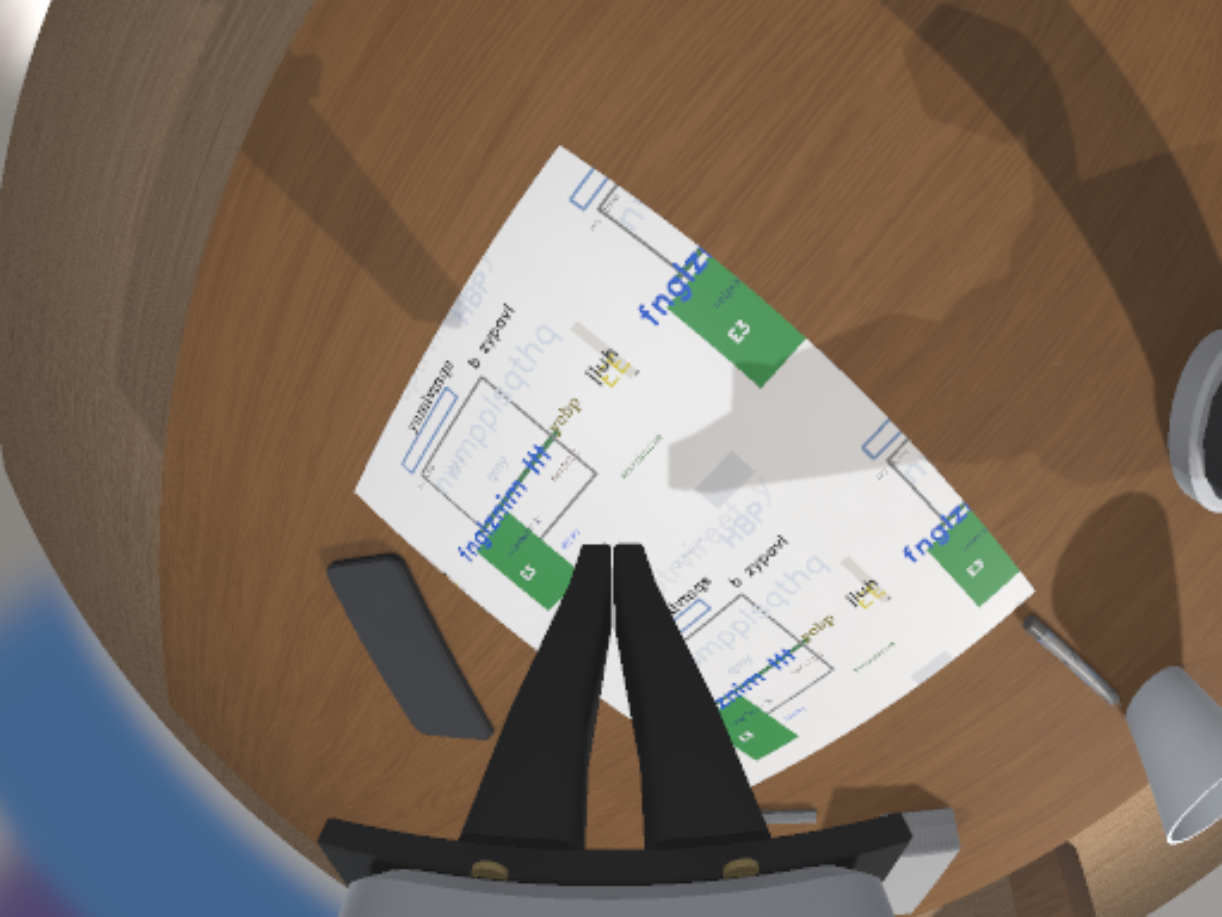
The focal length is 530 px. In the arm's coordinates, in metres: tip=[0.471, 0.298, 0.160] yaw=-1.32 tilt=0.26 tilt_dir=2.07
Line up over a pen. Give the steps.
Pen: pixel (1070, 657)
Going straight down, the gripper lands at: (652, 485)
Error right in the picture ≈ 0.233 m
Error up in the picture ≈ -0.076 m
Picture right, in the arm's axes = (cos(yaw), sin(yaw)) = (cos(-1.32), sin(-1.32)) = (0.248, -0.969)
Picture up, in the arm's axes = (-sin(yaw), cos(yaw)) = (0.969, 0.248)
Move = error right × picture right + error up × picture up = 0.233 × (0.248, -0.969) + (-0.076) × (0.969, 0.248) = (-0.016, -0.245) m
Goal = tip + move = (0.471, 0.298) + (-0.016, -0.245) = (0.455, 0.053) m
Distance to move = √((-0.016)² + (-0.245)²) = 0.246 m
Lined up to begin with (within 0.02 m)? 0.246 ≥ 0.02, so no
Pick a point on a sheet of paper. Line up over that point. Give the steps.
Sheet of paper: pixel (688, 462)
Going straight down, the gripper lands at: (652, 485)
Error right in the picture ≈ 0.015 m
Error up in the picture ≈ 0.013 m
Picture right, in the arm's axes = (cos(yaw), sin(yaw)) = (cos(-1.32), sin(-1.32)) = (0.248, -0.969)
Picture up, in the arm's axes = (-sin(yaw), cos(yaw)) = (0.969, 0.248)
Move = error right × picture right + error up × picture up = 0.015 × (0.248, -0.969) + 0.013 × (0.969, 0.248) = (0.016, -0.011) m
Goal = tip + move = (0.471, 0.298) + (0.016, -0.011) = (0.487, 0.287) m
Distance to move = √(0.016² + (-0.011)²) = 0.019 m
Lined up to begin with (within 0.02 m)? 0.019 < 0.02, so yes
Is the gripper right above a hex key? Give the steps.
Hex key: pixel (788, 815)
Going straight down, the gripper lands at: (652, 485)
Error right in the picture ≈ 0.099 m
Error up in the picture ≈ -0.222 m
Picture right, in the arm's axes = (cos(yaw), sin(yaw)) = (cos(-1.32), sin(-1.32)) = (0.248, -0.969)
Picture up, in the arm's axes = (-sin(yaw), cos(yaw)) = (0.969, 0.248)
Move = error right × picture right + error up × picture up = 0.099 × (0.248, -0.969) + (-0.222) × (0.969, 0.248) = (-0.191, -0.151) m
Goal = tip + move = (0.471, 0.298) + (-0.191, -0.151) = (0.280, 0.147) m
Distance to move = √((-0.191)² + (-0.151)²) = 0.243 m
Lined up (within 0.02 m)? 0.243 ≥ 0.02, so no
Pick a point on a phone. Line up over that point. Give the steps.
Phone: pixel (409, 645)
Going straight down, the gripper lands at: (652, 485)
Error right in the picture ≈ -0.146 m
Error up in the picture ≈ -0.118 m
Picture right, in the arm's axes = (cos(yaw), sin(yaw)) = (cos(-1.32), sin(-1.32)) = (0.248, -0.969)
Picture up, in the arm's axes = (-sin(yaw), cos(yaw)) = (0.969, 0.248)
Move = error right × picture right + error up × picture up = -0.146 × (0.248, -0.969) + (-0.118) × (0.969, 0.248) = (-0.151, 0.112) m
Goal = tip + move = (0.471, 0.298) + (-0.151, 0.112) = (0.320, 0.410) m
Distance to move = √((-0.151)² + 0.112²) = 0.188 m
Lined up to begin with (within 0.02 m)? 0.188 ≥ 0.02, so no
